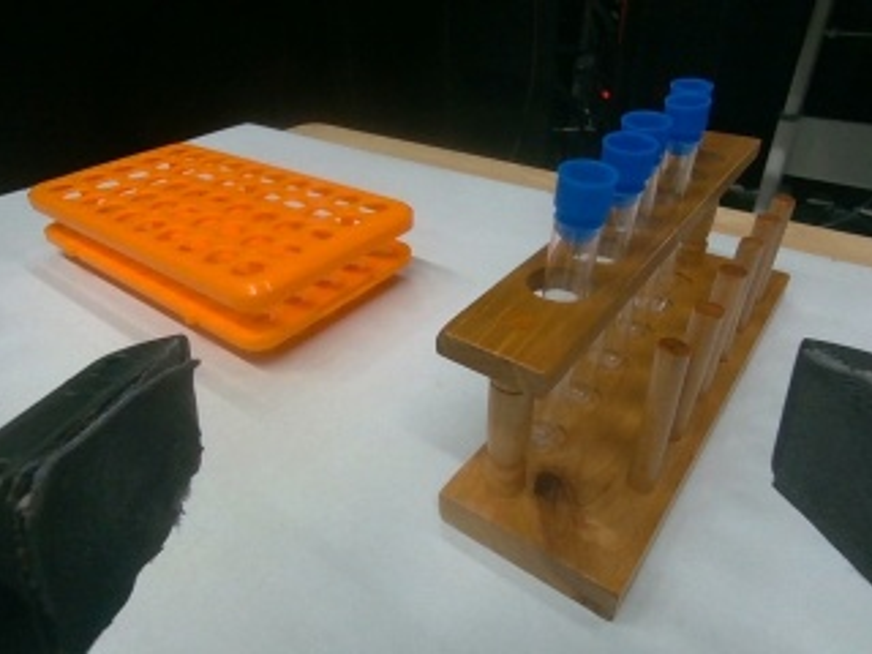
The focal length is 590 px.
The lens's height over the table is 17.9 cm.
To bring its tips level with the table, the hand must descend 11.2 cm.
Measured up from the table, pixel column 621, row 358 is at 1.6 cm.
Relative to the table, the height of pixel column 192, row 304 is 2.3 cm.
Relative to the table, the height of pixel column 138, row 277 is 2.2 cm.
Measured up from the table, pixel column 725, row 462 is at 0.0 cm.
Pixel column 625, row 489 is 1.5 cm above the table.
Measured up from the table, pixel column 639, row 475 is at 2.2 cm.
